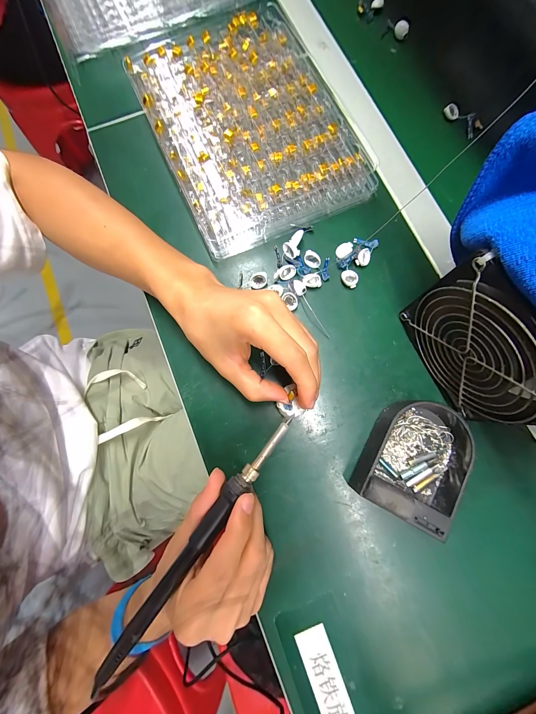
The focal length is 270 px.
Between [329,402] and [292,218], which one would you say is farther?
[292,218]

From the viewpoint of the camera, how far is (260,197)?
28.1cm

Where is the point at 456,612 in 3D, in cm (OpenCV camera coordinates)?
(16.1, 21.6, 23.2)

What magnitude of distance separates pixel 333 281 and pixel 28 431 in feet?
1.215

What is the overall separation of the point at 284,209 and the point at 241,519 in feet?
0.939

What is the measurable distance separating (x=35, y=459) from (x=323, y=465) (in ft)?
1.030

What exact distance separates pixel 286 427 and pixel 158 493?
10.40 inches

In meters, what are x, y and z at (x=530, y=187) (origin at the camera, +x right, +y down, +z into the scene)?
(0.167, -0.108, 0.164)

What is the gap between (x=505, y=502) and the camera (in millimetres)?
245

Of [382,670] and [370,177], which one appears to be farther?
[370,177]

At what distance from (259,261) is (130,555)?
18.10 inches

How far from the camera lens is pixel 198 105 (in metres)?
0.294

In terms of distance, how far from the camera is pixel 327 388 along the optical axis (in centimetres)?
26.7

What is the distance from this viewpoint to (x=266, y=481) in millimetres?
255

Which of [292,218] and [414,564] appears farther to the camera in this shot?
[292,218]

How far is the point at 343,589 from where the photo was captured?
0.238 m

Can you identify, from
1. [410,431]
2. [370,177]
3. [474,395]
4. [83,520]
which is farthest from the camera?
[83,520]

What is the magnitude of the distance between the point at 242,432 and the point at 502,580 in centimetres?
26.0

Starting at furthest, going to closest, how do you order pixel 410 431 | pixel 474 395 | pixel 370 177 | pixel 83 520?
pixel 83 520 → pixel 370 177 → pixel 410 431 → pixel 474 395

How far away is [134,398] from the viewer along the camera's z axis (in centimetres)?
43.3

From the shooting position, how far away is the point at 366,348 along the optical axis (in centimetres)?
27.3

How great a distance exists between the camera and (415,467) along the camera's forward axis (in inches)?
9.57

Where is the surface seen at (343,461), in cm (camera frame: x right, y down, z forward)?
(7.1, 9.7, 25.5)
